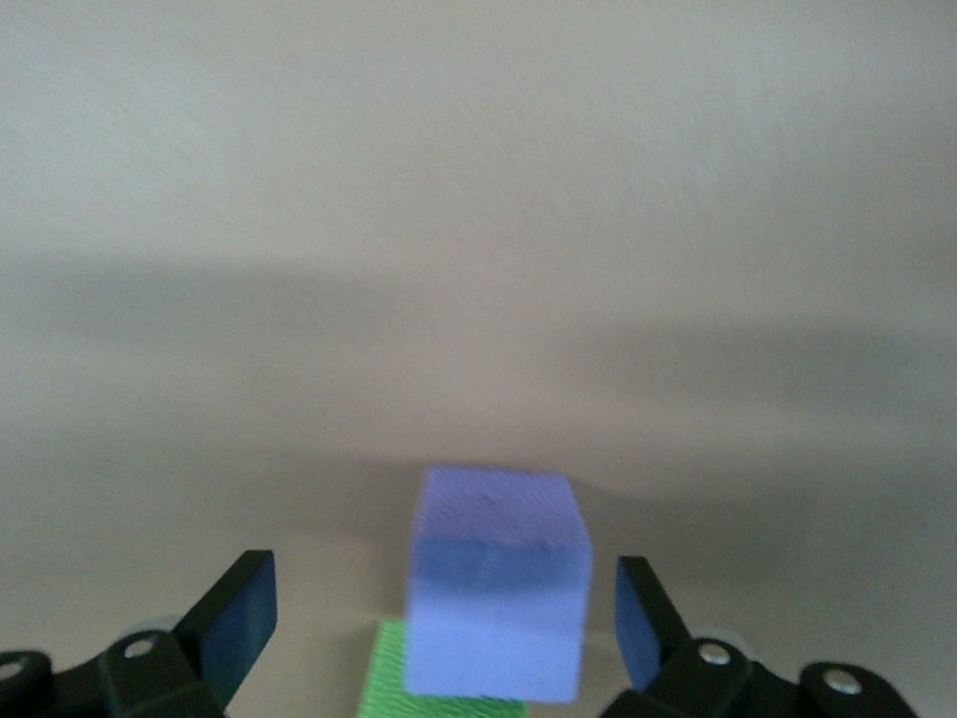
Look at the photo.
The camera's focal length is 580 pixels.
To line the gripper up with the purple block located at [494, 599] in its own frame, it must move 15 mm down.
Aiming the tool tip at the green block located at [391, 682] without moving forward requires 27 mm to the left and 72 mm down.
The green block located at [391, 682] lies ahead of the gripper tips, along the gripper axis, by 63 mm.
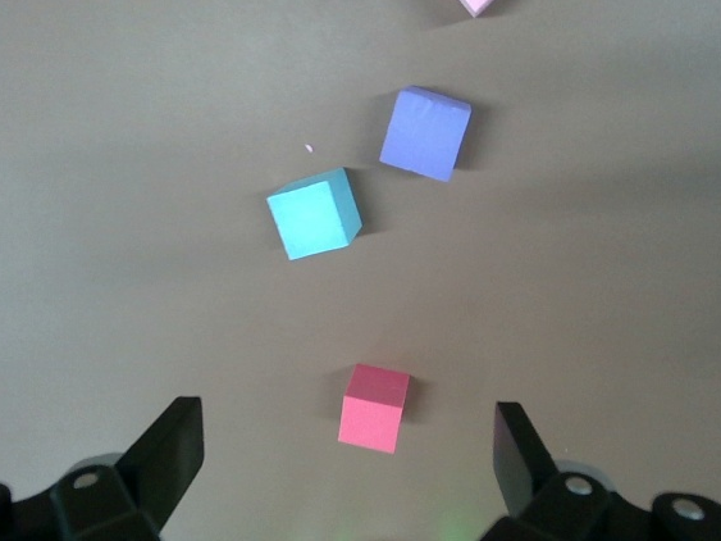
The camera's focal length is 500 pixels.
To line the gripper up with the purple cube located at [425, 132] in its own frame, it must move 126 mm up.
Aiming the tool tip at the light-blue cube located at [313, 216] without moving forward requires 49 mm to the left and 58 mm up.
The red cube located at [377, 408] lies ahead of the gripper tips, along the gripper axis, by 325 mm.
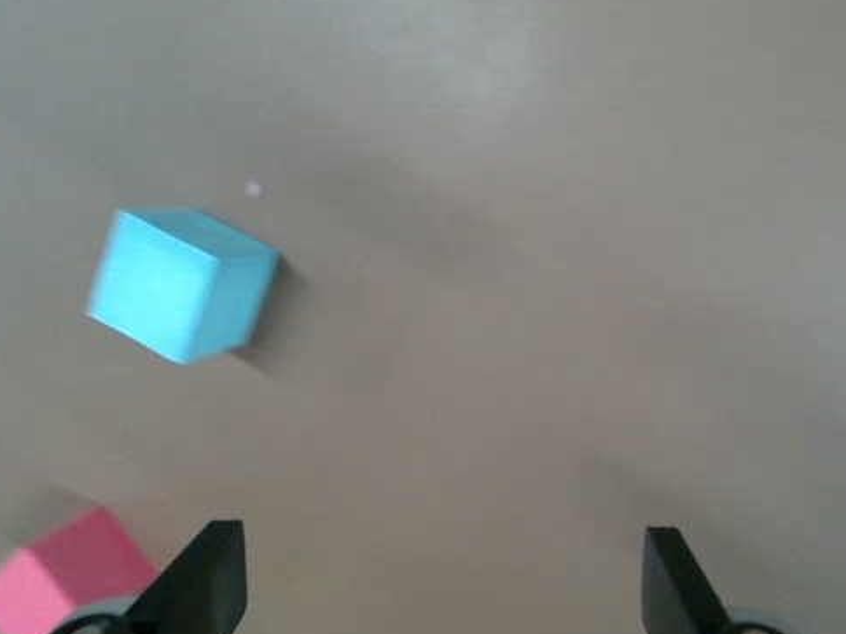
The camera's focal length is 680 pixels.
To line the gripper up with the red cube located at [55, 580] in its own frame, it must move 119 mm down.
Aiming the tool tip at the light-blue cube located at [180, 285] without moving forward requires 143 mm to the left and 56 mm up.
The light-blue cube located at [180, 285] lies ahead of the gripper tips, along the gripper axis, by 179 mm.
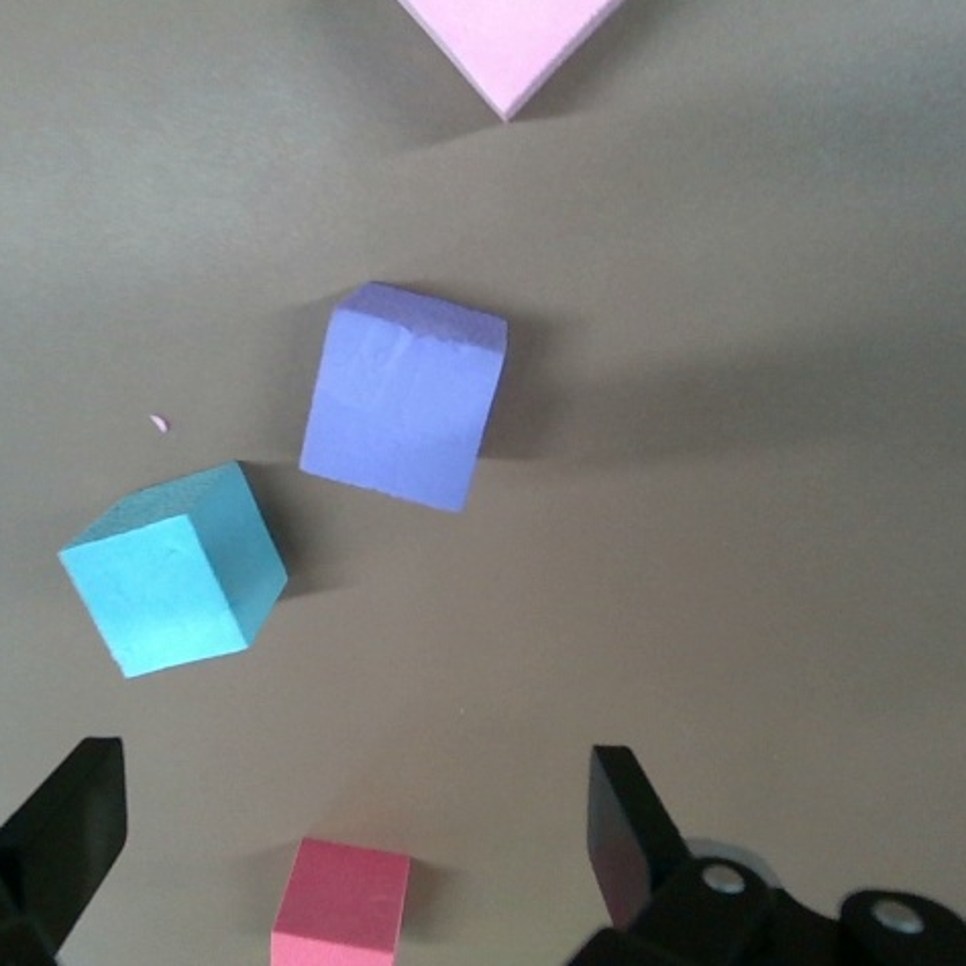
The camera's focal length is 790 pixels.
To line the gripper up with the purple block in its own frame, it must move 83 mm up.
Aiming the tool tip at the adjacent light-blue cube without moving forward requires 80 mm to the left and 17 mm up.
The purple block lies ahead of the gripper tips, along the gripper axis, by 110 mm.
